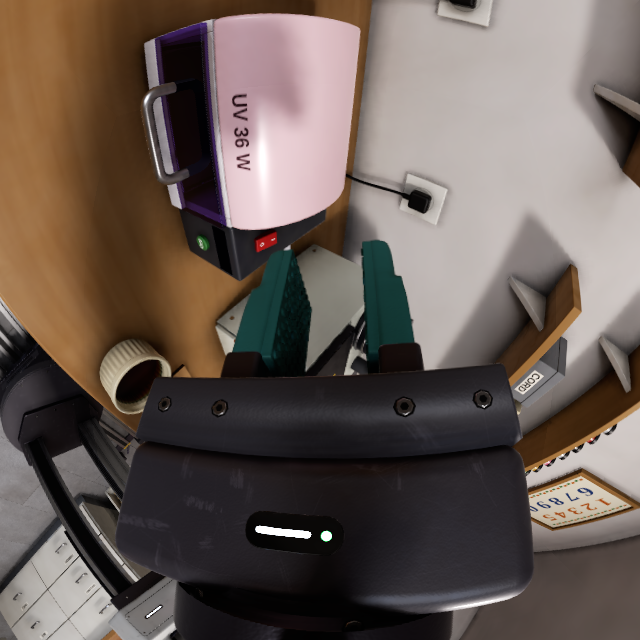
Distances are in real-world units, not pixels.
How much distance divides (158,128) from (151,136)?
52 millimetres

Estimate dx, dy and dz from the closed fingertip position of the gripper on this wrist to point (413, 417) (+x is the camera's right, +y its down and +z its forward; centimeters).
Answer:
(1.3, 3.8, -7.1)

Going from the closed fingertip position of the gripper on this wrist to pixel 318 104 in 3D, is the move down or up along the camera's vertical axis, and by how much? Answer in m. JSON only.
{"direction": "up", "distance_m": 0.147}

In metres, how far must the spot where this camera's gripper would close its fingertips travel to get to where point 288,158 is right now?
0.138

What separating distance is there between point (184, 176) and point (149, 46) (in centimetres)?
12.9

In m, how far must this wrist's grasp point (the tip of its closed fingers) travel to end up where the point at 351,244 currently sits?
0.624

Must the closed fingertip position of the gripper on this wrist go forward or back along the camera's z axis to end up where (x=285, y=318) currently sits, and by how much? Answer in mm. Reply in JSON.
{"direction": "back", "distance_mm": 28}

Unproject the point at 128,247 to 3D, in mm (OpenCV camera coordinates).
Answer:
(-203, -77, 268)

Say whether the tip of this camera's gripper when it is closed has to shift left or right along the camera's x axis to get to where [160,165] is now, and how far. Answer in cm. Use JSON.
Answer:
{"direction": "left", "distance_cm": 13.5}

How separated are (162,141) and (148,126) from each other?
0.056 meters

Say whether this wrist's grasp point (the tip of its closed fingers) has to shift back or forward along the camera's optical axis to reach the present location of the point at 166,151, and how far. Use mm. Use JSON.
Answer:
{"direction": "forward", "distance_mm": 95}

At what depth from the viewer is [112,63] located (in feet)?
0.465

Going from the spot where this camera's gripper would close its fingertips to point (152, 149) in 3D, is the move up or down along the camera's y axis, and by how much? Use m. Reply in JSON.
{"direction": "up", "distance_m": 0.116}

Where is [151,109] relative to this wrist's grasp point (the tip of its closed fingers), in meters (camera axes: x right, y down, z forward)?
(-0.132, -0.139, 0.031)

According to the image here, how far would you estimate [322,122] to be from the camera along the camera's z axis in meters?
0.205

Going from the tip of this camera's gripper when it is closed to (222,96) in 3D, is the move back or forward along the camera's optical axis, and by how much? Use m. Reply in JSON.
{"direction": "forward", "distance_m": 0.032}

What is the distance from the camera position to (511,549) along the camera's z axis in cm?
3.5

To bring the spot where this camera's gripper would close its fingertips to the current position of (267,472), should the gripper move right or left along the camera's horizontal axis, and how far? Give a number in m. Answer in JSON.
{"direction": "left", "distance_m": 0.017}

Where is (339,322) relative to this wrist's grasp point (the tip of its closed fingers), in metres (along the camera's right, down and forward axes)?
(0.024, 0.022, 0.341)

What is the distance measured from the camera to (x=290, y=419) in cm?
6.4
